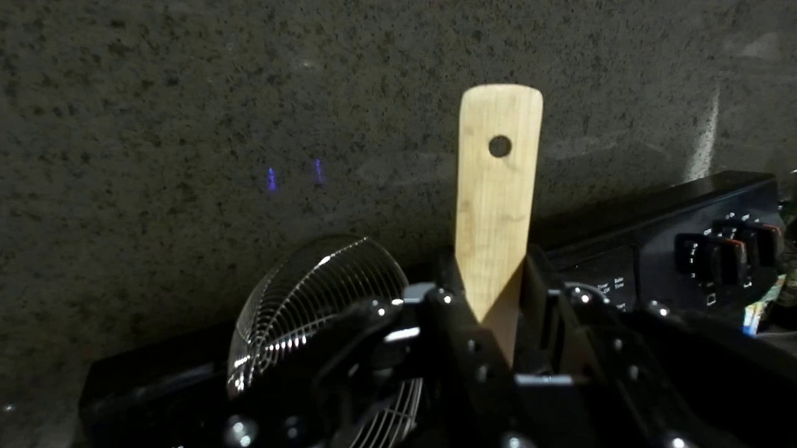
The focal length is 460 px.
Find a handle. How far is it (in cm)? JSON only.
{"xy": [502, 106], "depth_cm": 13.5}
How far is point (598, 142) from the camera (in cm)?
54.1
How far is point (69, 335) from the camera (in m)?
0.35
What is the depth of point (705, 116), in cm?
61.7
